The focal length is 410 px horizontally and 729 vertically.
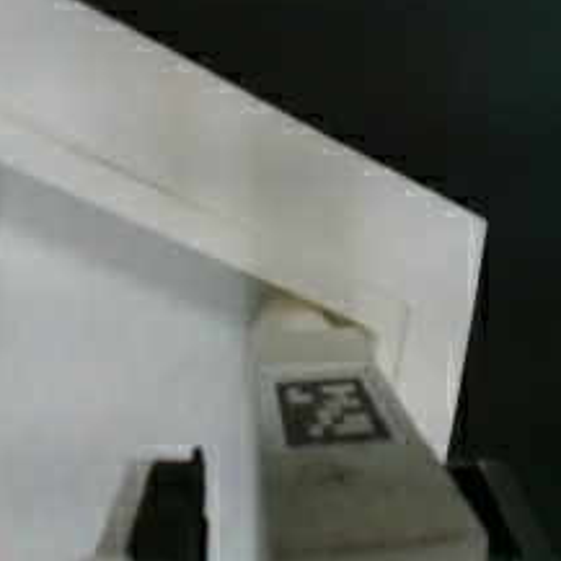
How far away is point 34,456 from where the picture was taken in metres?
0.141

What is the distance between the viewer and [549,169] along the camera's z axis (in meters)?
0.156

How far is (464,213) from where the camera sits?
4.93 inches

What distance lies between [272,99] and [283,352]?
0.065 meters

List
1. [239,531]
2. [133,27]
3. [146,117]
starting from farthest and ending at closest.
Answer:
[239,531] > [133,27] > [146,117]

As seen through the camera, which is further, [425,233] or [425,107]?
[425,107]

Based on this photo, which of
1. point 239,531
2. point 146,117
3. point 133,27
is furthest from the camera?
point 239,531

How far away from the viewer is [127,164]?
11.0 cm

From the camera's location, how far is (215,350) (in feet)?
0.477

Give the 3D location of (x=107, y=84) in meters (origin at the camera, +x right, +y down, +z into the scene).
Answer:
(-0.045, -0.029, 0.107)

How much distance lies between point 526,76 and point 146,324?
14.7 cm

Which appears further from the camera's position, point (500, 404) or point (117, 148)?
point (500, 404)

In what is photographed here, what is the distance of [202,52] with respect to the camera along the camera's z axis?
135mm

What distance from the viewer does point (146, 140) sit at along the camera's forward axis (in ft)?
0.361

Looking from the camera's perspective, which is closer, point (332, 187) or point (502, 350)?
point (332, 187)

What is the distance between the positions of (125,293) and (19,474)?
0.166 ft

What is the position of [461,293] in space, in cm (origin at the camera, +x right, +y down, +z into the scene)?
(5.7, 0.2, 12.7)

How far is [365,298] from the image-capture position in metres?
0.123

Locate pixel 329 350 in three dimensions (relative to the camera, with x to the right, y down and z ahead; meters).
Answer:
(0.011, 0.009, 0.095)

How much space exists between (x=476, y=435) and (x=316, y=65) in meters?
0.104

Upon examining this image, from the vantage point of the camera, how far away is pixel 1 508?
0.141m

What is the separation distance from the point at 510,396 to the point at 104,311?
155 mm

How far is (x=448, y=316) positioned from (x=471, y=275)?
10 millimetres
